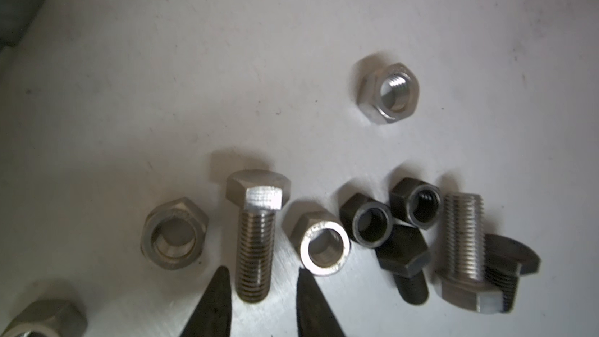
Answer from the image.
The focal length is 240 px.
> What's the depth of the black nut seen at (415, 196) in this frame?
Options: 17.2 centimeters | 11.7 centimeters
11.7 centimeters
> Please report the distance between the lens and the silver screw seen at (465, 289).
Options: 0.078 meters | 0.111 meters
0.111 meters
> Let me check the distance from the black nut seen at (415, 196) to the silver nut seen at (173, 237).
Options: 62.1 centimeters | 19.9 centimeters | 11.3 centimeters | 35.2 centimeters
11.3 centimeters
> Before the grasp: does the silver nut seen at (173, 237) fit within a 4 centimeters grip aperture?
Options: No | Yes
Yes
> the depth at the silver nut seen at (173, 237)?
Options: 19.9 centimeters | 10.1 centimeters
10.1 centimeters
